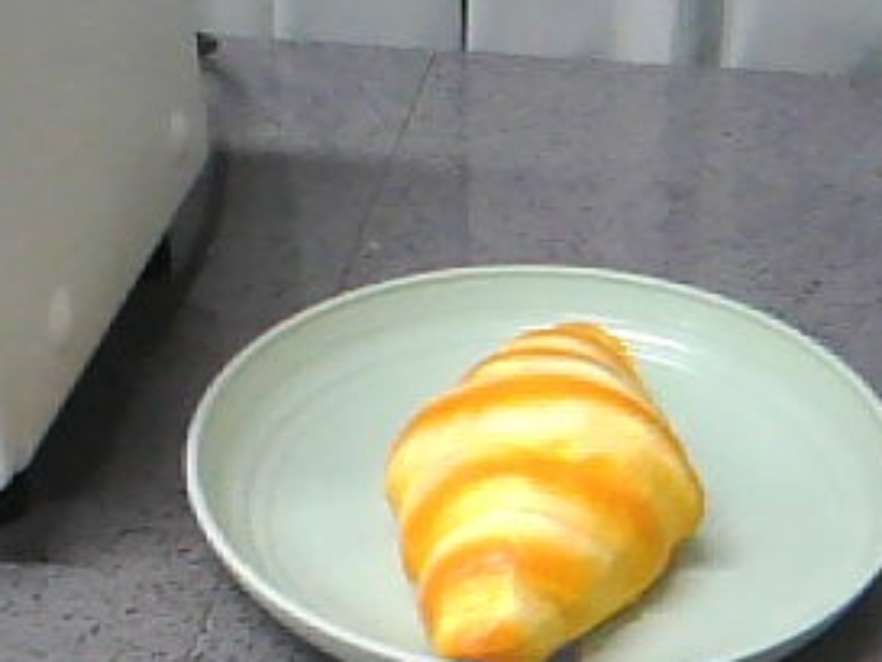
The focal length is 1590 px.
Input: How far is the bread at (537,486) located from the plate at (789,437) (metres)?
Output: Around 0.110 m.
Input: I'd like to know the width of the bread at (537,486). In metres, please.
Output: Around 0.075 m.
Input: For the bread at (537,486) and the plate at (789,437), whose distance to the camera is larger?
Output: The plate.
